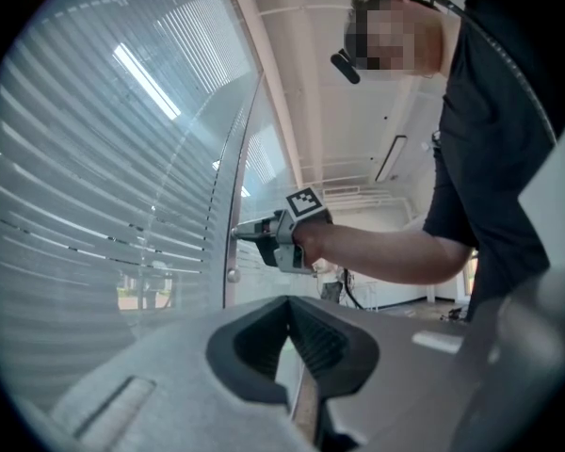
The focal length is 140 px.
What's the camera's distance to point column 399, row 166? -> 8.9 feet
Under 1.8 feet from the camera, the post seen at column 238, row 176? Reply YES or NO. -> YES
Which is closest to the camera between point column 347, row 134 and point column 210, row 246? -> point column 210, row 246
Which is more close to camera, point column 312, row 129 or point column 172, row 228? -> point column 172, row 228
